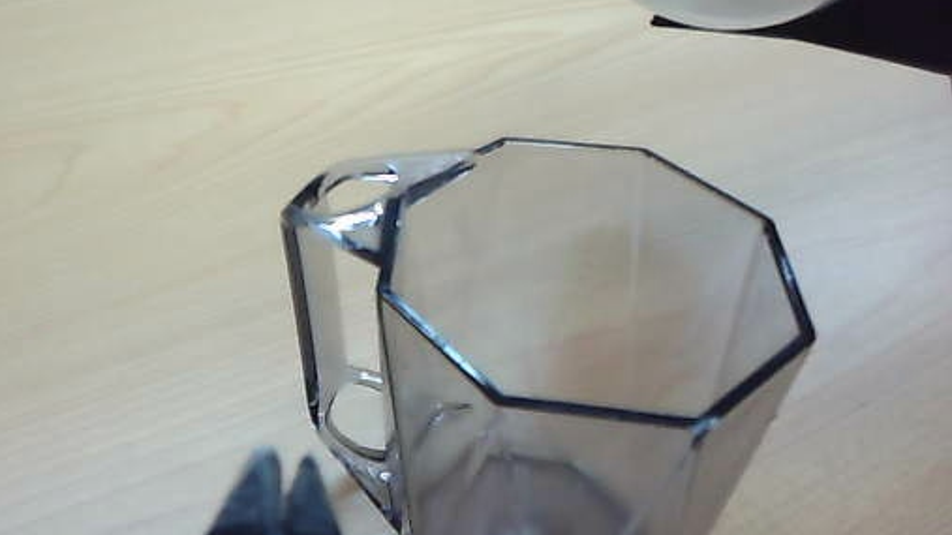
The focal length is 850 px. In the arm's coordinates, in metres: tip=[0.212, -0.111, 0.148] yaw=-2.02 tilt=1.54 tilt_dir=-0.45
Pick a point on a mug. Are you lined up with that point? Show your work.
Mug: pixel (581, 333)
Where the gripper would land if it went straight down: below the image
Error right in the image: about 0.061 m
Error up in the image: about 0.102 m
Image right, in the arm's axes = (cos(yaw), sin(yaw)) = (cos(-2.02), sin(-2.02)) = (-0.434, -0.901)
Image up, in the arm's axes = (-sin(yaw), cos(yaw)) = (0.901, -0.434)
Move = error right * image right + error up * image up = 0.061 * (-0.434, -0.901) + 0.102 * (0.901, -0.434) = (0.065, -0.099) m
Target = tip + move = (0.212, -0.111) + (0.065, -0.099) = (0.277, -0.210) m
Length of the move = sqrt(0.065^2 + (-0.099)^2) = 0.118 m
Lined up (within 0.02 m)? 0.118 >= 0.02, so no
